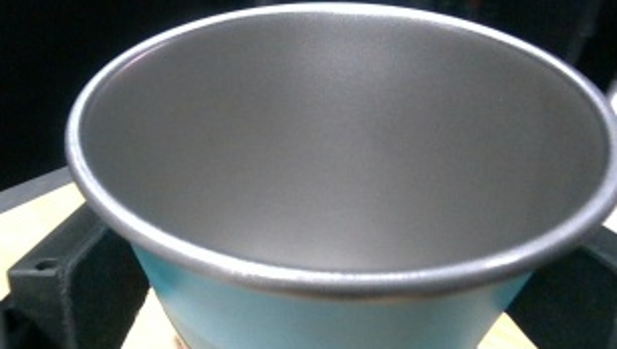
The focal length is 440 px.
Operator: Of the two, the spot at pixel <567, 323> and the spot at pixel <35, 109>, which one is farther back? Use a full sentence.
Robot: Of the spot at pixel <567, 323> and the spot at pixel <35, 109>, the camera is farther from the spot at pixel <35, 109>.
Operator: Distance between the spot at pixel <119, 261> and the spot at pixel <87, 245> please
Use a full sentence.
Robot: From the spot at pixel <119, 261> to the spot at pixel <87, 245> it is 1.1 centimetres.
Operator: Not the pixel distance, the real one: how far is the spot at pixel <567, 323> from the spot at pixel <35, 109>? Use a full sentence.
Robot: In the real scene, the spot at pixel <567, 323> and the spot at pixel <35, 109> are separated by 70.5 centimetres, point to point.
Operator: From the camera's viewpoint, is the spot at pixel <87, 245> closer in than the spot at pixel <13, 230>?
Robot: Yes
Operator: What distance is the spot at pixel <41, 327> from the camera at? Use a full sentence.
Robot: The distance from the camera to the spot at pixel <41, 327> is 6.3 centimetres.
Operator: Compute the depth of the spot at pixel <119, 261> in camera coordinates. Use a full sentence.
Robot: The spot at pixel <119, 261> appears at a camera distance of 7.7 centimetres.
